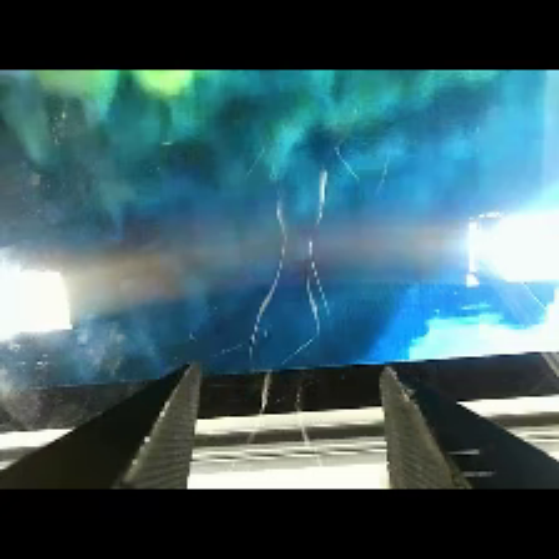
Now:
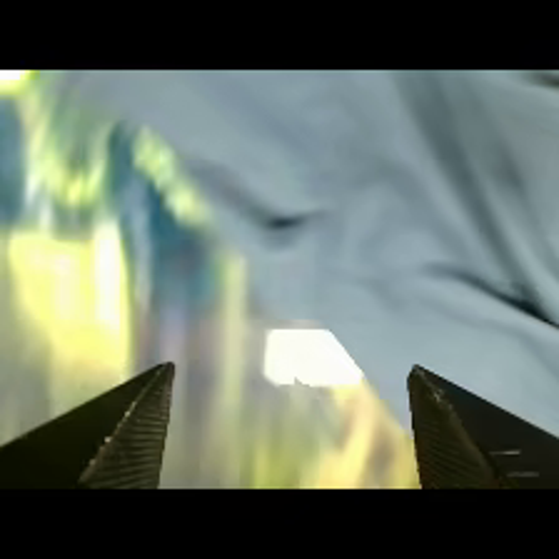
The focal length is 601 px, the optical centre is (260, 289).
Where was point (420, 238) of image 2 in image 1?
out of view
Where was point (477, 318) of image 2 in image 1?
out of view
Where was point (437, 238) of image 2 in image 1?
out of view
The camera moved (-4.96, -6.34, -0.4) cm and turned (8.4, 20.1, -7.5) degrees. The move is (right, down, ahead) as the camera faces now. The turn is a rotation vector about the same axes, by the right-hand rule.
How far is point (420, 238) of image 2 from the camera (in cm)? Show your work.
In image 1: out of view, so can't triangulate
Estimated depth ≈ 32.9 cm
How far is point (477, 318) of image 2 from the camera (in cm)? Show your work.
In image 1: out of view, so can't triangulate
Estimated depth ≈ 35.1 cm
